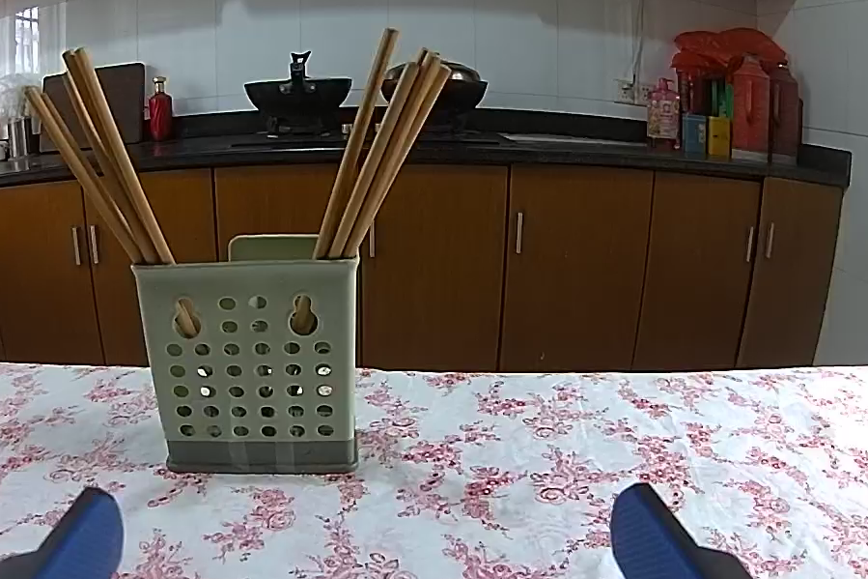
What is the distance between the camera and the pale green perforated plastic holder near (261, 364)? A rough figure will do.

Approx. 34 cm.

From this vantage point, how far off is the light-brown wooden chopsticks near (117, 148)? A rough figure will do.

Approx. 27 cm.

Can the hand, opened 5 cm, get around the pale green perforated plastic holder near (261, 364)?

No.

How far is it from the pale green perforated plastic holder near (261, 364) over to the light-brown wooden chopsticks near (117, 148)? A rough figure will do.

Approx. 15 cm.

